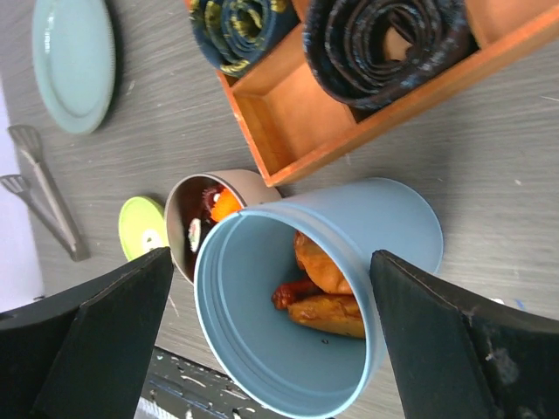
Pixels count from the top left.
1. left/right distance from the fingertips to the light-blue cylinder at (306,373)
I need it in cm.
The left/right displacement of the light-blue cylinder at (306,373) relative to the tool tip is 2 cm right.
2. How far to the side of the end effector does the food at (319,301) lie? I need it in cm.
Taken left-right from the claw, the food at (319,301) is located 3 cm right.
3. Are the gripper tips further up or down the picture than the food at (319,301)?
The gripper tips are further up in the picture.
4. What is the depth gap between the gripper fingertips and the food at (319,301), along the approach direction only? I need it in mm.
Counting only the direction the gripper points, the food at (319,301) is ahead of the jaw tips by 16 mm.
